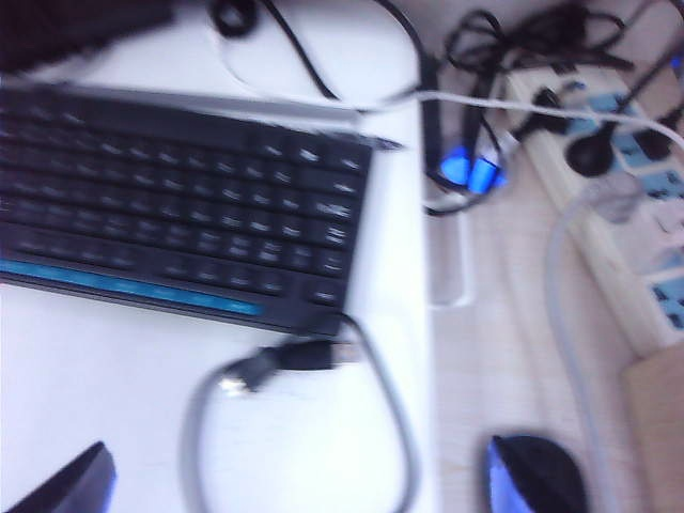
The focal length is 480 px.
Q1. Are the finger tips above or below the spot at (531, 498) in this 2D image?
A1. In the 2D image, the finger tips are above the spot at (531, 498).

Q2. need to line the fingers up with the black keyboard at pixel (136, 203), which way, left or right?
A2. Left, as far as I can tell.

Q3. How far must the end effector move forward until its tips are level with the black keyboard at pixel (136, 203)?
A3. The black keyboard at pixel (136, 203): 0.209 meters.

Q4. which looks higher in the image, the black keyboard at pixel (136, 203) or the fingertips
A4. In the image, the black keyboard at pixel (136, 203) appears higher than the fingertips.

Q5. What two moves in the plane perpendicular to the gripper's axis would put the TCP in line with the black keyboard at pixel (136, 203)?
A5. Go 0.126 meters left and 0.049 meters down.

